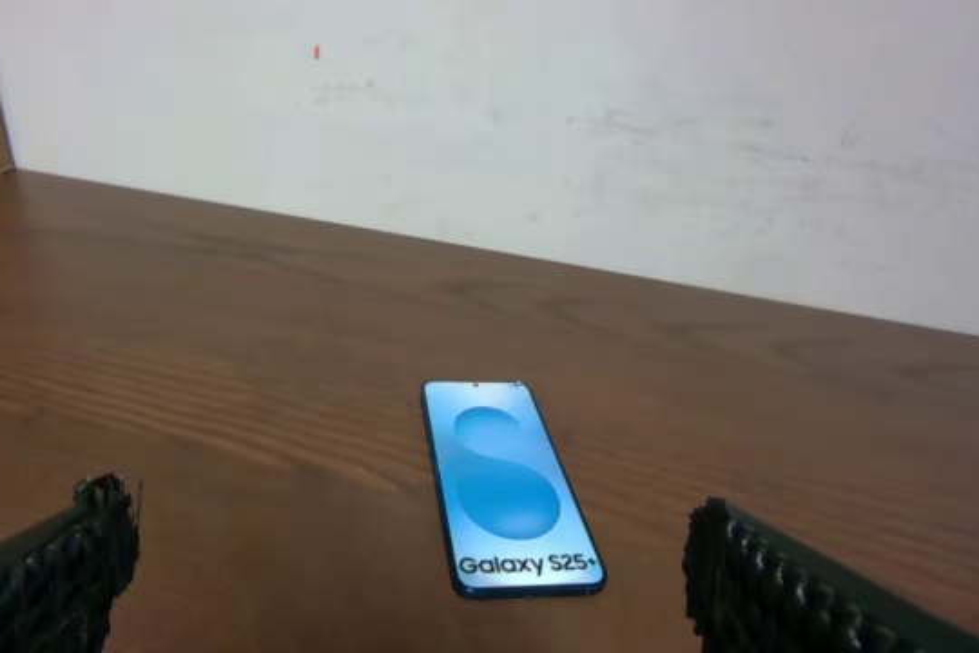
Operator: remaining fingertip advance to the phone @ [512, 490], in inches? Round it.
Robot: 7 in forward.
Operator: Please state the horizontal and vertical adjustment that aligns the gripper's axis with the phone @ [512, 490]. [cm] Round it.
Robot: Move the gripper 6 cm right and 15 cm down.
